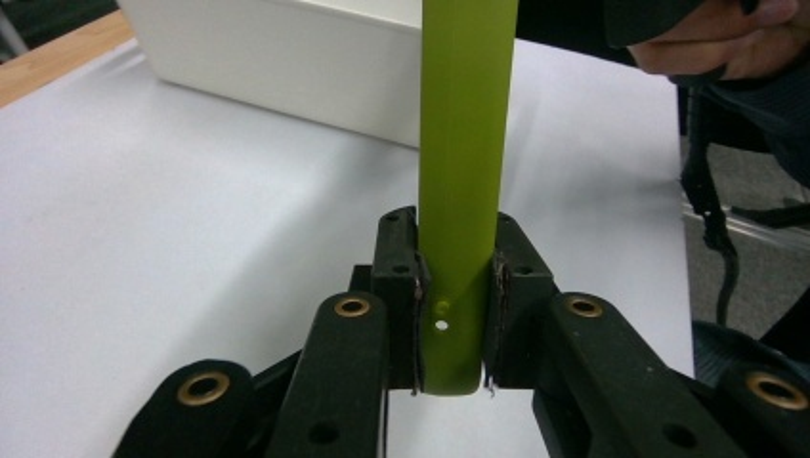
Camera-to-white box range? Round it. Estimated at 27 cm.
